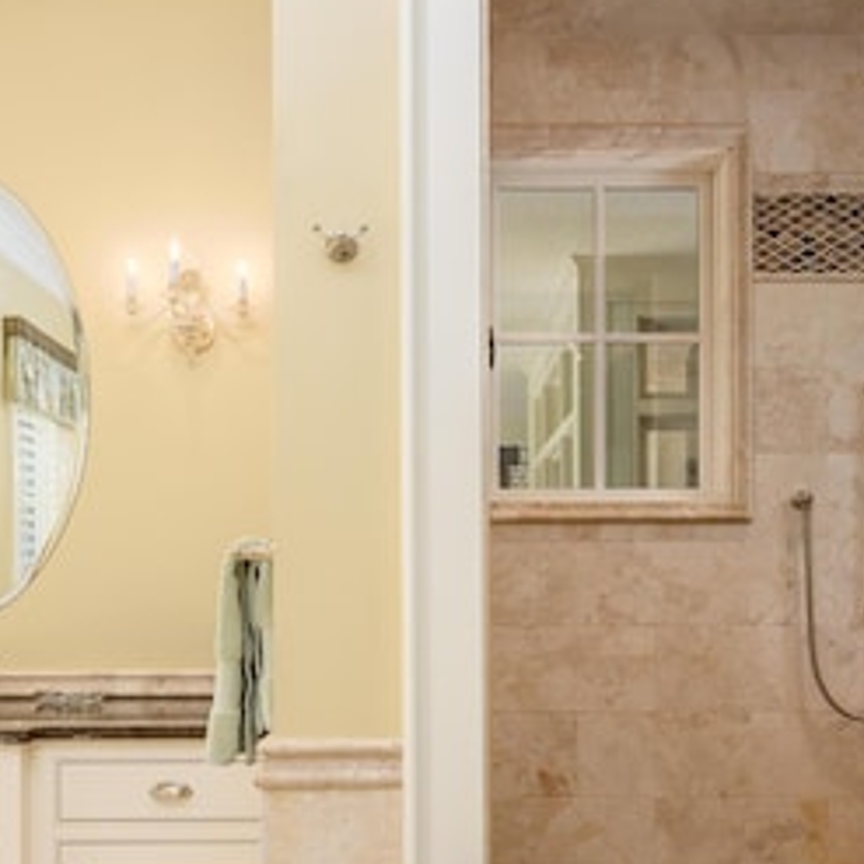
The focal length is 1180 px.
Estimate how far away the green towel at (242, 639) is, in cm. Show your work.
Opposite edges: (248, 541), (235, 763)
Real size ≈ 34.8 cm
Apparent size = √((248 - 235)² + (763 - 541)²) = 222 px
Distance from the camera = focal length × real size / apparent size = 1180 × 34.8 / 222 = 185.0 cm
